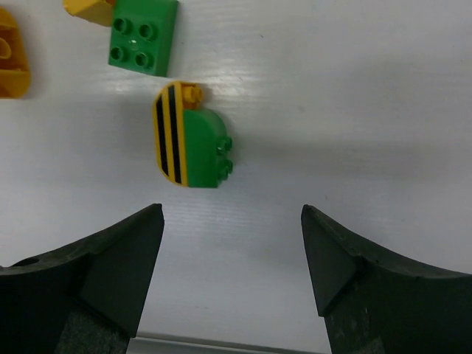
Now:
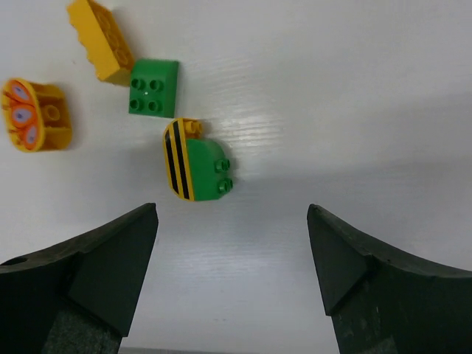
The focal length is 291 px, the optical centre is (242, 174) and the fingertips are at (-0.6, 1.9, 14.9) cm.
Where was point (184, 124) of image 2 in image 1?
[182, 90]
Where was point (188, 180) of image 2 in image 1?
[182, 160]
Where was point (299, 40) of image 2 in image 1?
out of view
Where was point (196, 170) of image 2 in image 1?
[193, 149]
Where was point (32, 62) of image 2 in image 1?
out of view
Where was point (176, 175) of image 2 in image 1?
[167, 154]
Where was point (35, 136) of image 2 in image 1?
out of view
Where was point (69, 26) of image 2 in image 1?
out of view
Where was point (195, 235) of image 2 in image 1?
[183, 220]
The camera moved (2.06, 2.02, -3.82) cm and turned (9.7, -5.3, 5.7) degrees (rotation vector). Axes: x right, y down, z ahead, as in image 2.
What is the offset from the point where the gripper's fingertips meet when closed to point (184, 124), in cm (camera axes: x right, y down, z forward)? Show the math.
Same point in image 1: (182, 90)
Lens distortion: small
With the camera's turn undone = (182, 90) rotated by (-9.7, 5.3, -5.7) degrees = (206, 147)
Disparity in y = 147 - 124 = 23 px
Pixels from centre = 147 - 174 = -27 px
Depth = (focal length * move down - pixels from centre * move ahead) / disparity = (291 * 2.02 - (-27) * (-3.82)) / 23 = (587.82 - 103.14) / 23 = 484.68 / 23 = 21.1 cm
Right of the camera = (x - centre x) * depth / focal length = (184 - 242) * 21.1 / 291 = -4.2 cm
Down from the camera = (y - centre y) * depth / focal length = (124 - 174) * 21.1 / 291 = -3.6 cm
Offset = (right, down, depth) - fingertips = (-4.2, -3.6, 21.1) - (-0.6, 1.9, 14.9) = (-3.6, -5.5, 6.2) cm
If I closed now, would that point be between the fingertips? no
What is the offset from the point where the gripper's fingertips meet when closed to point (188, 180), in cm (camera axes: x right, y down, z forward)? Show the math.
Same point in image 1: (182, 160)
Lens distortion: small
With the camera's turn undone = (182, 160) rotated by (-9.7, 5.3, -5.7) degrees = (211, 214)
Disparity in y = 214 - 180 = 34 px
Pixels from centre = 214 - 174 = 40 px
Depth = (focal length * move down - pixels from centre * move ahead) / disparity = (291 * 2.02 - 40 * (-3.82)) / 34 = (587.82 - (-152.8)) / 34 = 740.62 / 34 = 21.8 cm
Right of the camera = (x - centre x) * depth / focal length = (188 - 242) * 21.8 / 291 = -4.0 cm
Down from the camera = (y - centre y) * depth / focal length = (180 - 174) * 21.8 / 291 = 0.4 cm
Offset = (right, down, depth) - fingertips = (-4.0, 0.4, 21.8) - (-0.6, 1.9, 14.9) = (-3.4, -1.5, 6.9) cm
If I closed now, would that point be between the fingertips? no
